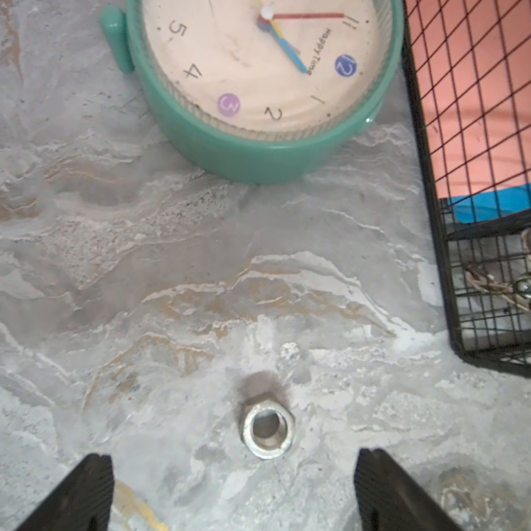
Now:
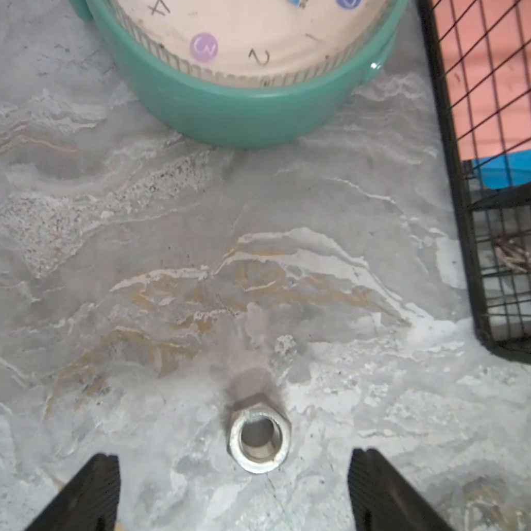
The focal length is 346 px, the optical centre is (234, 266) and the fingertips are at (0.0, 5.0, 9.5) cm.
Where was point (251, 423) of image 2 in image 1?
[260, 417]
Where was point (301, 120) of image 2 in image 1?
[306, 163]
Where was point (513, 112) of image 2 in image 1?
[480, 161]
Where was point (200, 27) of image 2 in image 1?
[226, 88]
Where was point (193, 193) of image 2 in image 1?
[214, 220]
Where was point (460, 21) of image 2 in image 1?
[437, 87]
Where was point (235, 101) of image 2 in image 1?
[253, 150]
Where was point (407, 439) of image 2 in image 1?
[392, 433]
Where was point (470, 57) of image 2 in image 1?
[445, 116]
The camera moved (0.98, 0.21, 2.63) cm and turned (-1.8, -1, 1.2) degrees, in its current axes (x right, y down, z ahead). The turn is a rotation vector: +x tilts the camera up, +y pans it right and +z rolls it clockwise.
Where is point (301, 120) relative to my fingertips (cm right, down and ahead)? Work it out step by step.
Match in image 1: (306, 163)
Lens distortion: small
Corrected for the turn = (306, 163) rotated by (1.8, 1, -1.2) degrees = (311, 149)
Shift in y = 149 - 120 = 29 px
Pixels from centre = 149 - 266 = -117 px
Depth = (focal length · move down - pixels from centre · move ahead) / shift = (346 · 0.21 - (-117) · 2.63) / 29 = (72.66 - (-307.71)) / 29 = 380.37 / 29 = 13.1 cm
Right of the camera ≈ 2.5 cm
Down from the camera ≈ -5.2 cm
From the fingertips = (right, down, depth) - fingertips = (2.5, -5.2, 13.1) - (0.0, 5.0, 9.5) = (2.5, -10.2, 3.6) cm
Would the fingertips close on that exact spot? no
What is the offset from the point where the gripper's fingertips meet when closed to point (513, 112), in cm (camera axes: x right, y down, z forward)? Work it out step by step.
Match in image 1: (480, 161)
Lens distortion: small
Corrected for the turn = (480, 161) rotated by (1.8, 1, -1.2) degrees = (489, 142)
Shift in y = 142 - 112 = 30 px
Pixels from centre = 142 - 266 = -124 px
Depth = (focal length · move down - pixels from centre · move ahead) / shift = (346 · 0.21 - (-124) · 2.63) / 30 = (72.66 - (-326.12)) / 30 = 398.78 / 30 = 13.3 cm
Right of the camera ≈ 10.7 cm
Down from the camera ≈ -5.6 cm
From the fingertips = (right, down, depth) - fingertips = (10.7, -5.6, 13.3) - (0.0, 5.0, 9.5) = (10.7, -10.6, 3.8) cm
Would the fingertips close on that exact spot? no
